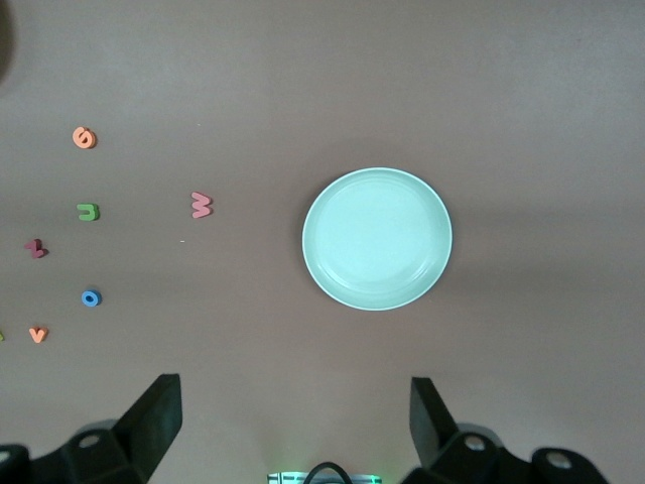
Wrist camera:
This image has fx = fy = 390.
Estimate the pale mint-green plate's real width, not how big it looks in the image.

7.7 in.

